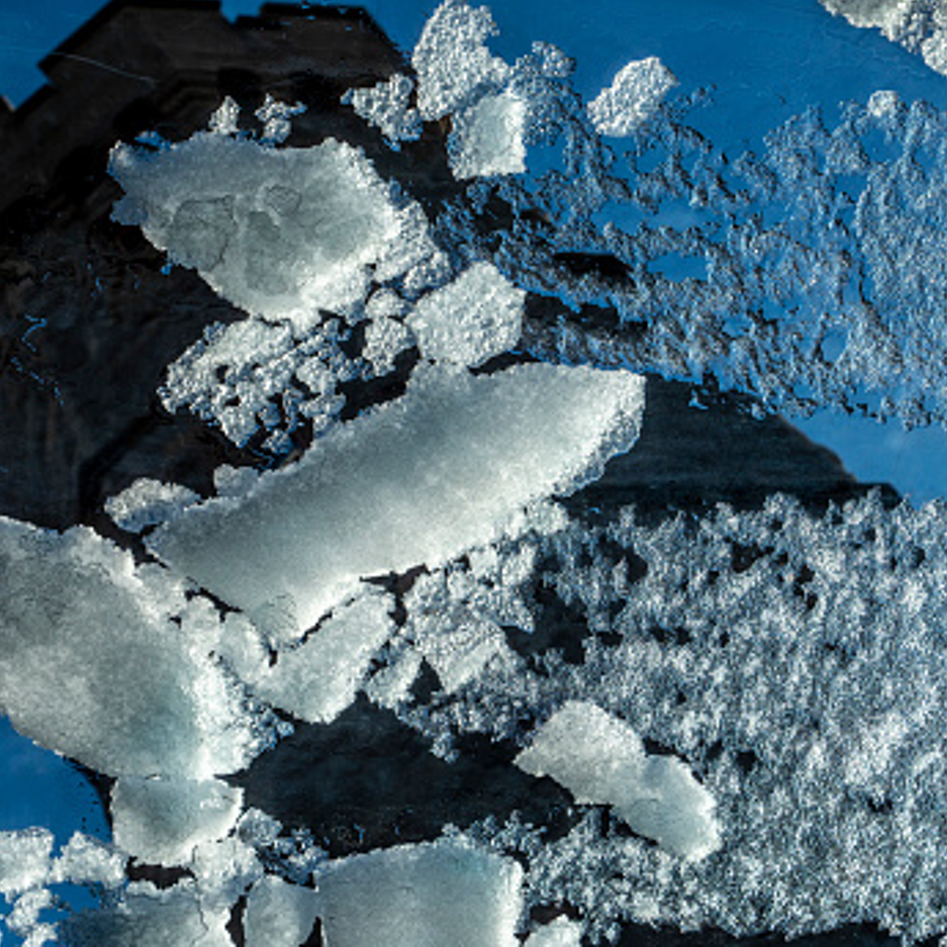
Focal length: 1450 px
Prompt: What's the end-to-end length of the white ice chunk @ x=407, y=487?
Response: 15.0cm

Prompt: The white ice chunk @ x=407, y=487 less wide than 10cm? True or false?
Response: true

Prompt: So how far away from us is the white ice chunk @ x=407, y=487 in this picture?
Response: 44.0cm

